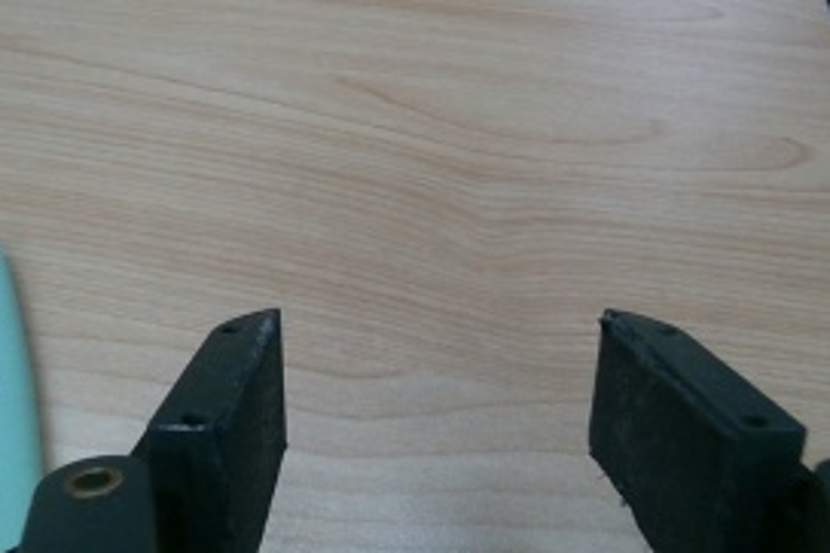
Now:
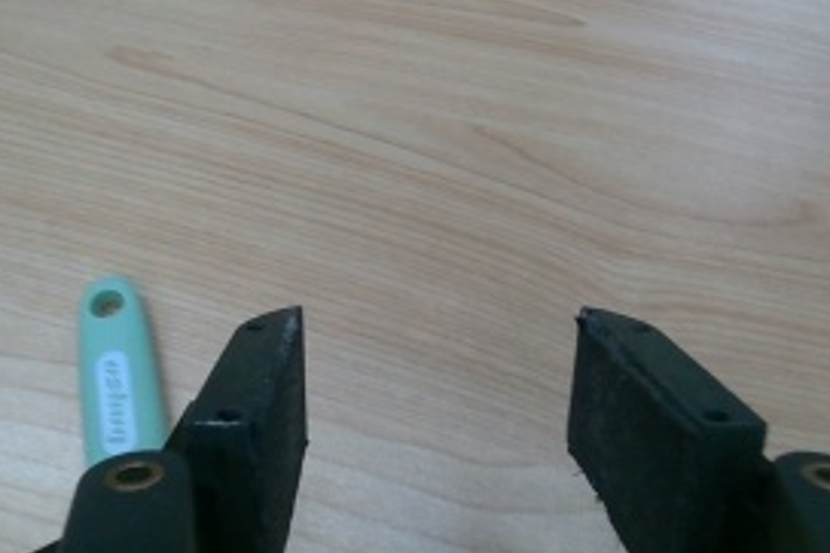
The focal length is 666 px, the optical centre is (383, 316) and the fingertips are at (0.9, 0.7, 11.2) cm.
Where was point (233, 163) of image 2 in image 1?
[101, 128]
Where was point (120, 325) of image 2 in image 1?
out of view
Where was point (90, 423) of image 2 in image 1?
out of view
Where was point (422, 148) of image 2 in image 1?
[288, 100]
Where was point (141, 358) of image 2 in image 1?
[3, 309]
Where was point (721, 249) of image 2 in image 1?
[577, 166]
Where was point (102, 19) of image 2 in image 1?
out of view
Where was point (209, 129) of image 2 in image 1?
[75, 100]
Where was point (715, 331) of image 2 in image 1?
[573, 238]
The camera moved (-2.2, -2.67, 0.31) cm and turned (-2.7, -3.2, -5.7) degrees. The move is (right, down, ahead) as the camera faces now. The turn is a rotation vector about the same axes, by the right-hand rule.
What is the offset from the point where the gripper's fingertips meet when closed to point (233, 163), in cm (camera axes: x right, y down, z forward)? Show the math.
Same point in image 1: (101, 128)
Lens distortion: small
With the camera's turn undone = (101, 128) rotated by (2.7, 3.2, 5.7) degrees = (161, 73)
Disparity in y = 73 − 163 = -90 px
Pixels from centre = 73 − 316 = -243 px
Depth = (focal length × move down − pixels from centre × move ahead) ÷ disparity = (666 × (-2.67) − (-243) × 0.31) ÷ (-90) = (-1778.22 − (-75.33)) ÷ (-90) = -1702.89 ÷ (-90) = 18.9 cm
Right of the camera = (x − centre x) × depth ÷ focal length = (233 − 383) × 18.9 ÷ 666 = -4.3 cm
Down from the camera = (y − centre y) × depth ÷ focal length = (163 − 316) × 18.9 ÷ 666 = -4.3 cm
Offset = (right, down, depth) − fingertips = (-4.3, -4.3, 18.9) − (0.9, 0.7, 11.2) = (-5.2, -5.0, 7.7) cm
Between the fingers? no
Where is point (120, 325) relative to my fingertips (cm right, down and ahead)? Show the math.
Same point in image 1: out of view, so can't triangulate
Depth by eye ≈ 15.4 cm
Right of the camera = (x − centre x) × depth ÷ focal length = (120 − 383) × 15.4 ÷ 666 = -6.1 cm
Down from the camera = (y − centre y) × depth ÷ focal length = (325 − 316) × 15.4 ÷ 666 = 0.2 cm
Offset = (right, down, depth) − fingertips = (-6.1, 0.2, 15.4) − (0.9, 0.7, 11.2) = (-7.0, -0.5, 4.2) cm
Between the fingers? no
